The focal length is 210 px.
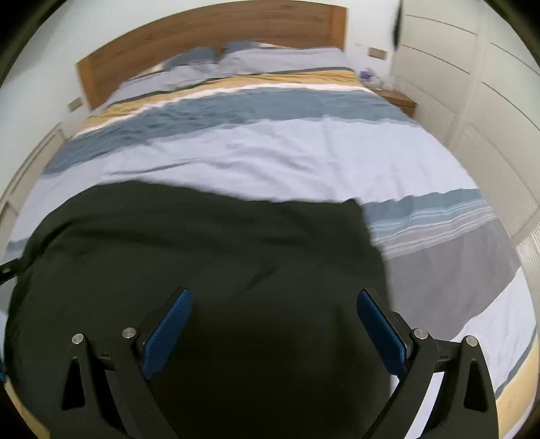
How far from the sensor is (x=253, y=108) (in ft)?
1.763

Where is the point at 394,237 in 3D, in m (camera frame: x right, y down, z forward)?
(0.184, 0.011, 0.280)

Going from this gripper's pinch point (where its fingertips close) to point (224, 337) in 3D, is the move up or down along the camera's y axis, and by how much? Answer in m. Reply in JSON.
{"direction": "down", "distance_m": 0.039}

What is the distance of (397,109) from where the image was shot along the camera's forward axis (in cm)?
59.5

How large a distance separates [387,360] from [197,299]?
5.35 inches

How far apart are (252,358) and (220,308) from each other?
44 mm

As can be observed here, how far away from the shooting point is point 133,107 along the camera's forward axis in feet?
2.279

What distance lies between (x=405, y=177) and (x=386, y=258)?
0.702ft

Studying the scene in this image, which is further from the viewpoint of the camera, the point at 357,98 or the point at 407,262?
the point at 357,98

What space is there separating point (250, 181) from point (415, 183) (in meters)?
0.339

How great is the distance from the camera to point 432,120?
3.095 ft

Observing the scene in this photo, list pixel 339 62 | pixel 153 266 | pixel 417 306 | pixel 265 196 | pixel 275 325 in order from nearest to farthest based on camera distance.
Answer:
pixel 275 325 → pixel 153 266 → pixel 417 306 → pixel 265 196 → pixel 339 62

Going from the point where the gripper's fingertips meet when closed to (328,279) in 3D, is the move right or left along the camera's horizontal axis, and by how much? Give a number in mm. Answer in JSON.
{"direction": "right", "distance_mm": 43}

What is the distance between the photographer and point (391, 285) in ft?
0.788

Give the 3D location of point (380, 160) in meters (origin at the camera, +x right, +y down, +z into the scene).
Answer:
(0.232, -0.150, 0.392)

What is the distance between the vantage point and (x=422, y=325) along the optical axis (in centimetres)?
20.4

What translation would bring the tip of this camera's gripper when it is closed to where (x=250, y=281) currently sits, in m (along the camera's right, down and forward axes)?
(-0.019, 0.003, 0.030)

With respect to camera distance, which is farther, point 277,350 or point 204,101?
point 204,101

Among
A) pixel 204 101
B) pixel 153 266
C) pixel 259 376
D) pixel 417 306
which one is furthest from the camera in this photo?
pixel 204 101

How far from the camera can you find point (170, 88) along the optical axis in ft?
2.512

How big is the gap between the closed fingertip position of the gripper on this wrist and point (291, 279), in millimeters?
33

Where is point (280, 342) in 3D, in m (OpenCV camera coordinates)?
(0.005, 0.078, 0.129)

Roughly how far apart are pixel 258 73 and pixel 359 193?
83.5 cm

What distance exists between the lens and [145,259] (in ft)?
0.560

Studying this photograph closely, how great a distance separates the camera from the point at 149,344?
5.9cm

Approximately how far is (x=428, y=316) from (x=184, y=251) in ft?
1.017

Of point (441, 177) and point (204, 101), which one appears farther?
point (204, 101)
